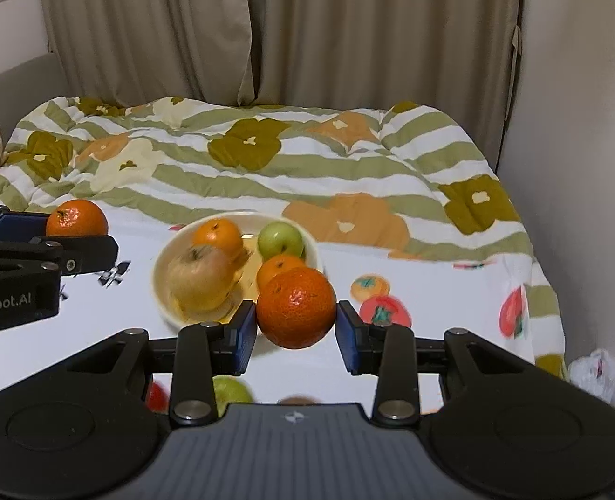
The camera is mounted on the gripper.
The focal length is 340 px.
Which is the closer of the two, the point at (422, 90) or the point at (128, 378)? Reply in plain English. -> Depth-wise, of the point at (422, 90) and the point at (128, 378), the nearer is the point at (128, 378).
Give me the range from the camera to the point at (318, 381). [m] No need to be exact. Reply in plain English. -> The point at (318, 381) lies at roughly 0.32 m from the camera.
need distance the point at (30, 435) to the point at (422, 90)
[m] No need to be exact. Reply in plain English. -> The straight-line distance between the point at (30, 435) and the point at (422, 90) is 1.46 m.
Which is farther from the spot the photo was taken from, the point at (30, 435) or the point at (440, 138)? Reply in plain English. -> Comparing the point at (440, 138) and the point at (30, 435), the more distant object is the point at (440, 138).
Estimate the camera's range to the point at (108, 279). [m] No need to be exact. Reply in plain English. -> Measured from the camera, the point at (108, 279) is 0.41 m away.
